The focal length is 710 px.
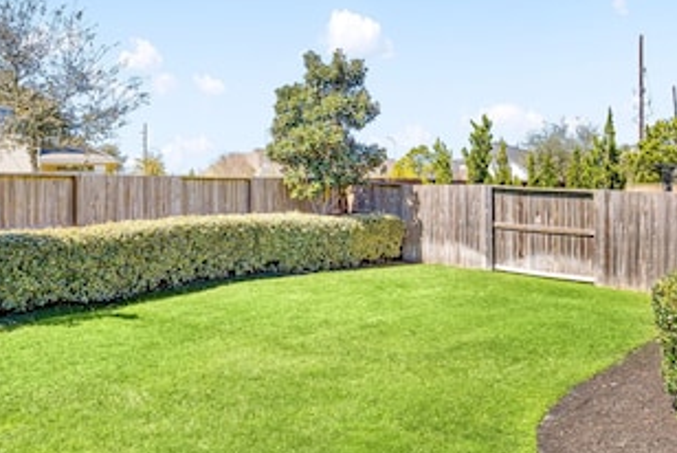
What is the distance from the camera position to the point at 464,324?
8.54m

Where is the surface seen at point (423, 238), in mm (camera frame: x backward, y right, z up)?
(-14942, 1811, -240)

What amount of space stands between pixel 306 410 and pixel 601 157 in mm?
11413

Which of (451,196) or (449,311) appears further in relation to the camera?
(451,196)

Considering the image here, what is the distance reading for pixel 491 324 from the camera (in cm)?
850

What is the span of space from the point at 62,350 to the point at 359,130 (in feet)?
30.2

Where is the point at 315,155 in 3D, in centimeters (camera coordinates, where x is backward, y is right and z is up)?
(-1459, -46, 149)

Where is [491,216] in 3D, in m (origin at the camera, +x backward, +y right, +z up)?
(-13.65, 2.99, 0.21)

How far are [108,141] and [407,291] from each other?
1383 centimetres

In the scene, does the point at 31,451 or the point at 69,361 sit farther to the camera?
the point at 69,361

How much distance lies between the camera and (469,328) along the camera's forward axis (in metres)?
8.30

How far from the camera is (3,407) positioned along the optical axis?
228 inches

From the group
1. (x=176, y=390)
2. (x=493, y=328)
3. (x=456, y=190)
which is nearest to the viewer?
(x=176, y=390)

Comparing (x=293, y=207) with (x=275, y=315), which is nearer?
(x=275, y=315)

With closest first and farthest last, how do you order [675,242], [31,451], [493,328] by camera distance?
[31,451] < [493,328] < [675,242]

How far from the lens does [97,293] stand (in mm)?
10466

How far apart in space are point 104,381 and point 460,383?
3166mm

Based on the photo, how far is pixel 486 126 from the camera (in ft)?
55.3

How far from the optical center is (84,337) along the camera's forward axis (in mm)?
8201

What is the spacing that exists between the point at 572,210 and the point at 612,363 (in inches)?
240

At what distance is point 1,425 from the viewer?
17.7ft

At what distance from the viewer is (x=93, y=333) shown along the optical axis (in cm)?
843

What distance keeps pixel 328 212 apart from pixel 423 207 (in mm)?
2225
